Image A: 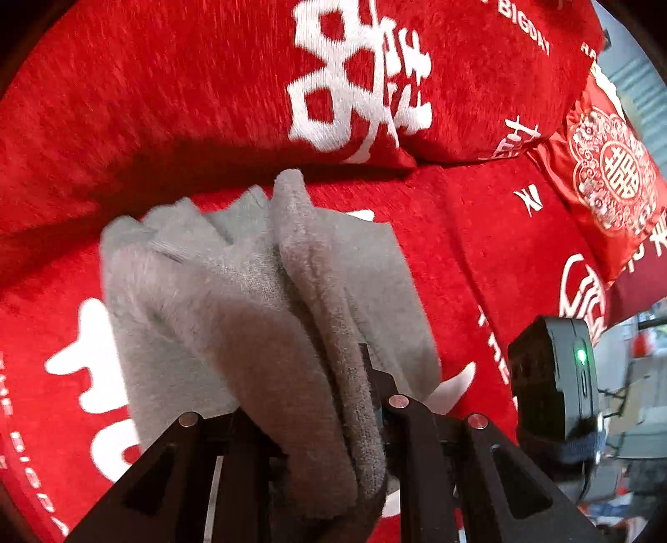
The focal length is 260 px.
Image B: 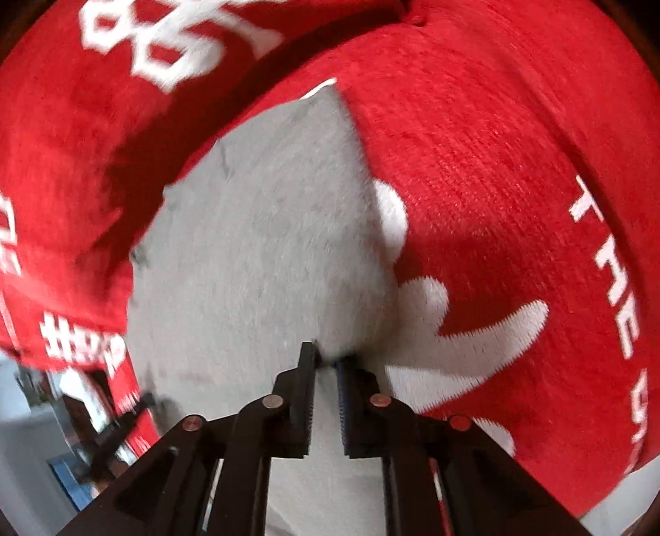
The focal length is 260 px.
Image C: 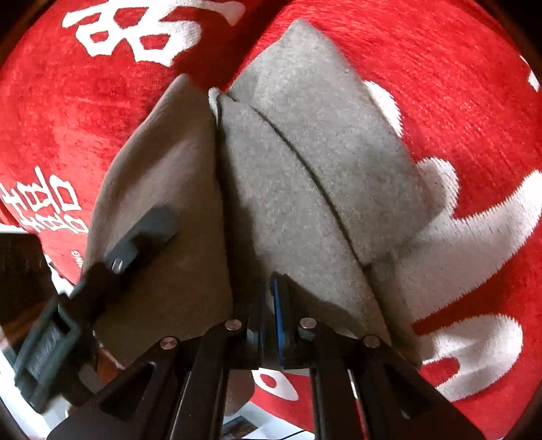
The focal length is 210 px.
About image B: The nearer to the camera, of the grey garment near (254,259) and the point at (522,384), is the point at (522,384).
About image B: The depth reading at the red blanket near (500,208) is 4.3 inches.
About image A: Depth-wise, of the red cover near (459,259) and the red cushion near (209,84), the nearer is the red cushion.
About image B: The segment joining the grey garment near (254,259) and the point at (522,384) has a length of 6.9 inches.
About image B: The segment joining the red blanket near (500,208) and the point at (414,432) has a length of 4.3 inches.
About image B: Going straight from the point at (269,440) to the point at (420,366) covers 3.4 inches.
